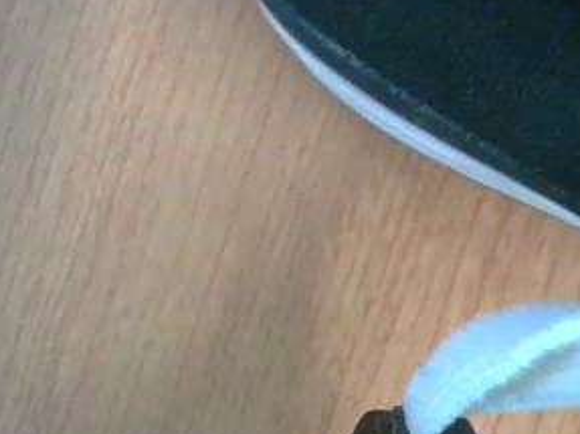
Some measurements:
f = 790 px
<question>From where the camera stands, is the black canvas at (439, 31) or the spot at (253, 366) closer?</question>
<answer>black canvas at (439, 31)</answer>
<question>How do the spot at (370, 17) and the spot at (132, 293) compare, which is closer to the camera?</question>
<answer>spot at (370, 17)</answer>
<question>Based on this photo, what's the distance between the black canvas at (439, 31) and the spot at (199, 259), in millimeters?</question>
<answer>62</answer>
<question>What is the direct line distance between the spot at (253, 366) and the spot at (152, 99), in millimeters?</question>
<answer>46</answer>
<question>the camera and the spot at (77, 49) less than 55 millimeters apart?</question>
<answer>no</answer>
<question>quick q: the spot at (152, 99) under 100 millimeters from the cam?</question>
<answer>no</answer>
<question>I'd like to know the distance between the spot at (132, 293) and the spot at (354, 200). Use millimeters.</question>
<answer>40</answer>
